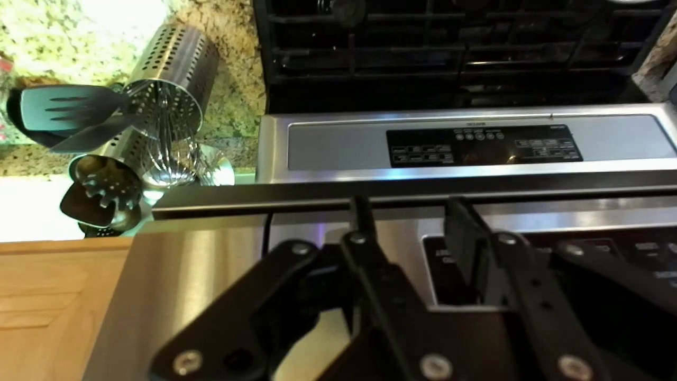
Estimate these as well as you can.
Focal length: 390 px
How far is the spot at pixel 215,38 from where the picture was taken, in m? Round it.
0.71 metres

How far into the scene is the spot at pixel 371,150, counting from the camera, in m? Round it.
0.64 metres

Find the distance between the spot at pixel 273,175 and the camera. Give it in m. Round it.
0.62 metres

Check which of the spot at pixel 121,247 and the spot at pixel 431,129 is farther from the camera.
The spot at pixel 431,129

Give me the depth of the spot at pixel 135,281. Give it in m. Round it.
0.20 metres

